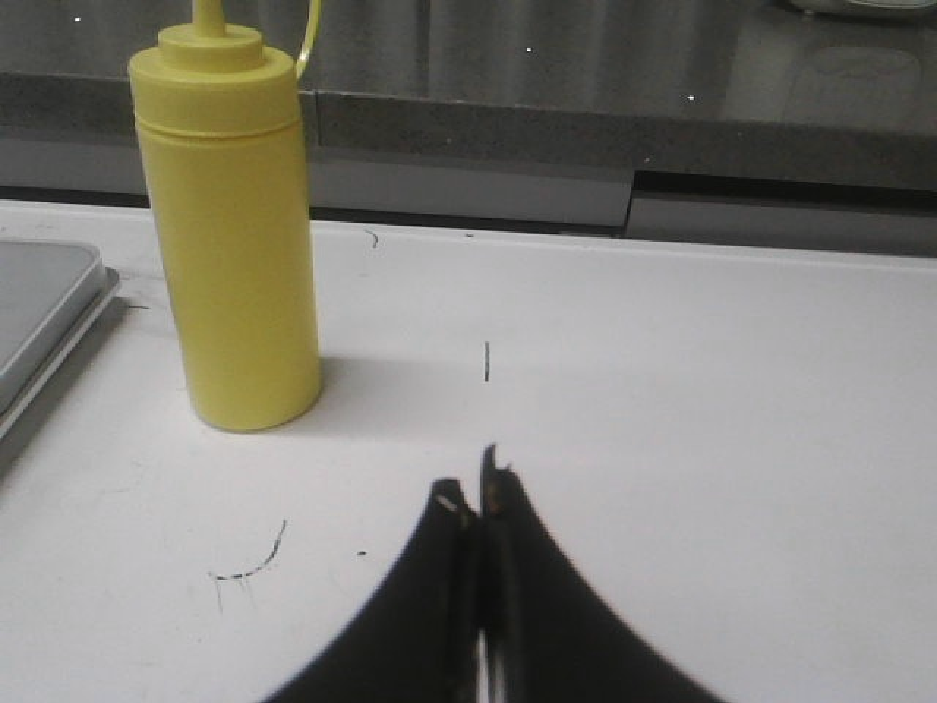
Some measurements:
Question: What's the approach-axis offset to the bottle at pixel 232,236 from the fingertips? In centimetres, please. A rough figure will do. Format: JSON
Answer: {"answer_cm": 18}

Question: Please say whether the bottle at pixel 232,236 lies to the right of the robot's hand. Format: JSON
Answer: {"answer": false}

